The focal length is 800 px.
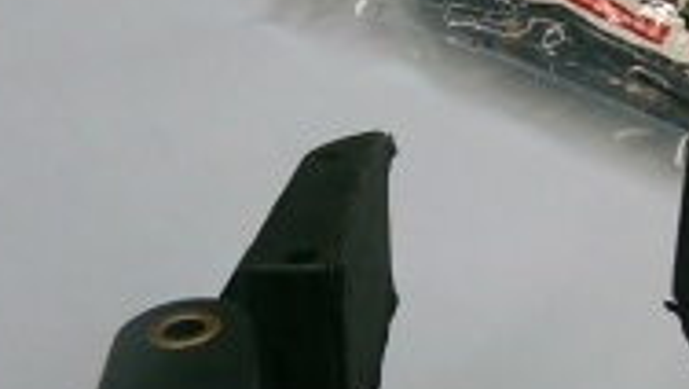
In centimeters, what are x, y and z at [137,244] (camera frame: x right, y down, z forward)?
(-5.7, 1.4, 24.0)

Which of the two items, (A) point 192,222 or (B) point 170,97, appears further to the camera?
(B) point 170,97

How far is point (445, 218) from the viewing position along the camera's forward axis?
0.830 feet

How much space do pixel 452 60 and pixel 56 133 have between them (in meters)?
0.14

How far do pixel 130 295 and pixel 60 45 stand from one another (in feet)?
0.39

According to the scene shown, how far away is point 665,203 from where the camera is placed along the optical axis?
26.3 cm

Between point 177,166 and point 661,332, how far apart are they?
0.16 m

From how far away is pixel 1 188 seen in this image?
252mm

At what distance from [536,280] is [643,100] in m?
0.09

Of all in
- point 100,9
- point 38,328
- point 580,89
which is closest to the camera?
point 38,328

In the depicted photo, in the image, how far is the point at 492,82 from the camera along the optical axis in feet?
1.00

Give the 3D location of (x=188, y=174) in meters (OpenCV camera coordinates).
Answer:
(-0.047, -0.006, 0.262)

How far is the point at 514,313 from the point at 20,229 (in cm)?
14.2

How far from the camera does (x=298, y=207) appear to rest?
93 mm

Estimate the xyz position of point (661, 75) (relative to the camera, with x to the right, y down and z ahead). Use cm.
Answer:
(11.5, -4.4, 27.7)

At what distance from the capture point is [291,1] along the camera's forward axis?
33.5 cm

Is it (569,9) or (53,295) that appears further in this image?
(569,9)

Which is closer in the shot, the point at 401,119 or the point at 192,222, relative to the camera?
the point at 192,222

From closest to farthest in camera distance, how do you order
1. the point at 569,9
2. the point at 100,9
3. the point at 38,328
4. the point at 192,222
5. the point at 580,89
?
the point at 38,328
the point at 192,222
the point at 580,89
the point at 569,9
the point at 100,9

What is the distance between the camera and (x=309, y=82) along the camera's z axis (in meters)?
0.30

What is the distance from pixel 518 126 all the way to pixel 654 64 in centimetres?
5.5

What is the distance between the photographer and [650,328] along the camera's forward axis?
0.735 ft

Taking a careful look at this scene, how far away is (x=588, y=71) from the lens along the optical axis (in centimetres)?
27.9
